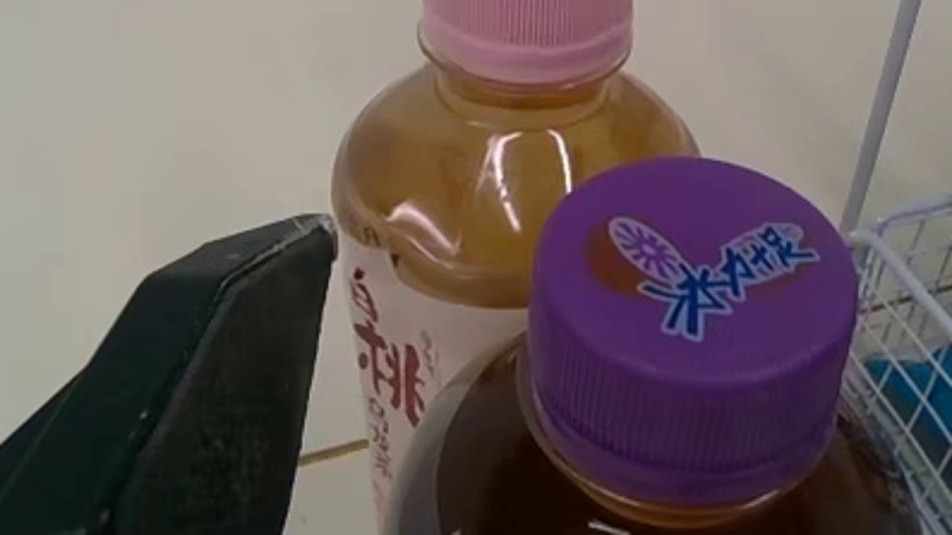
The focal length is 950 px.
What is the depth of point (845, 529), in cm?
8.9
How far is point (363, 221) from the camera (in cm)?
14.1
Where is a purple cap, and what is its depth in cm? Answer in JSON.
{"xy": [691, 303], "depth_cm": 7.4}
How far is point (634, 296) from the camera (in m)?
0.074
